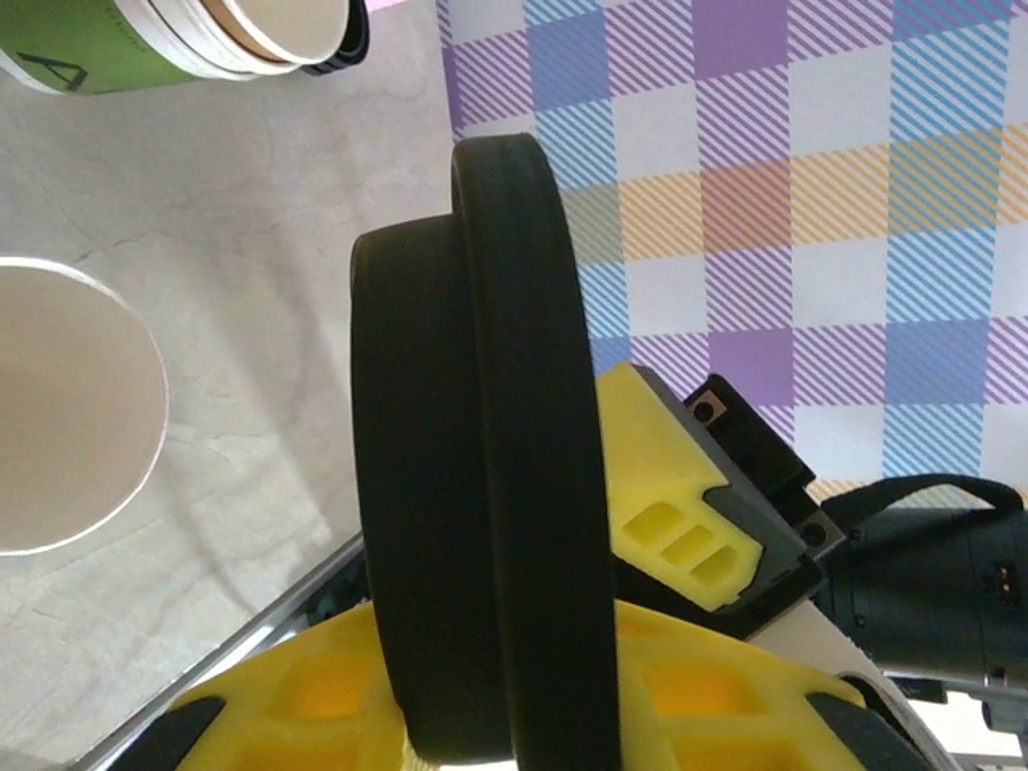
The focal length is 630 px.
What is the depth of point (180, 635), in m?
0.357
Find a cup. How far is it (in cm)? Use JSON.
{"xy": [84, 384], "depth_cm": 22.4}
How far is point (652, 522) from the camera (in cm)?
12.8
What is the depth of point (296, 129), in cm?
45.3
